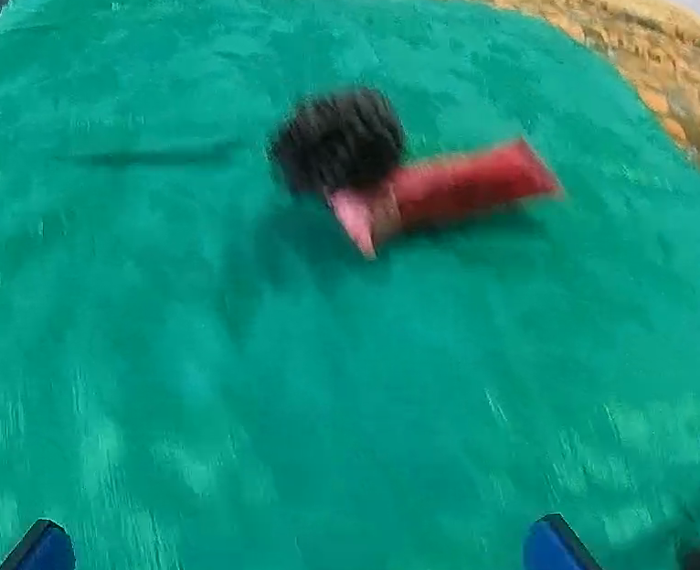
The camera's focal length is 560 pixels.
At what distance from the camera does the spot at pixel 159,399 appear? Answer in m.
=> That's 0.174 m.
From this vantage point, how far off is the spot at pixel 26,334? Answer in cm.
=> The camera is 18.5 cm from the spot at pixel 26,334.
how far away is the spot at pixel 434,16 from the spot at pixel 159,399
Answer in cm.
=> About 56.6 cm, straight-line.
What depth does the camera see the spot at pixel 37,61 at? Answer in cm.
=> Roughly 38.9 cm.
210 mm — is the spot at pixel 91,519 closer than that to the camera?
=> Yes
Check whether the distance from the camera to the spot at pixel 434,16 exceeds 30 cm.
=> Yes
